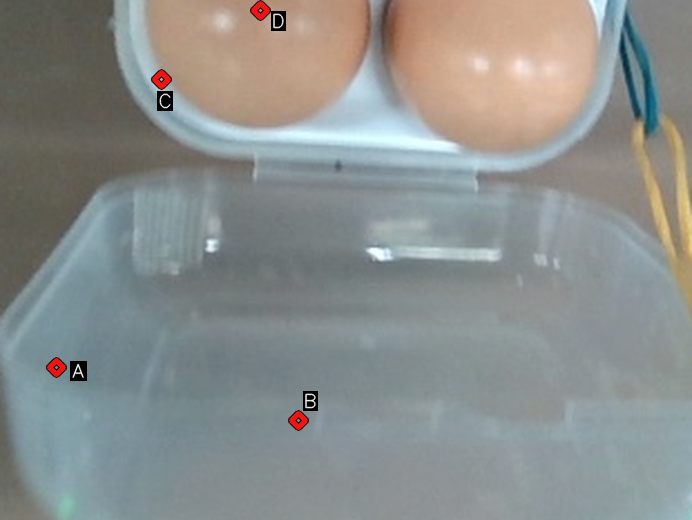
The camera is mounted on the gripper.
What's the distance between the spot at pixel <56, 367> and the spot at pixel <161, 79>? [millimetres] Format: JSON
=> {"result_mm": 59}
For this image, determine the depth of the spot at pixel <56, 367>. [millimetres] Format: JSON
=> {"result_mm": 155}
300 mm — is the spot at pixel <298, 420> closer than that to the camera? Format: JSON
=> {"result": true}
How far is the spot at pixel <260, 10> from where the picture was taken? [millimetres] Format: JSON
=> {"result_mm": 157}
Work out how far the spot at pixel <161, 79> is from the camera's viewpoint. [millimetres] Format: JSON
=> {"result_mm": 175}
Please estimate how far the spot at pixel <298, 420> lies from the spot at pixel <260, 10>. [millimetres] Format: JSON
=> {"result_mm": 75}
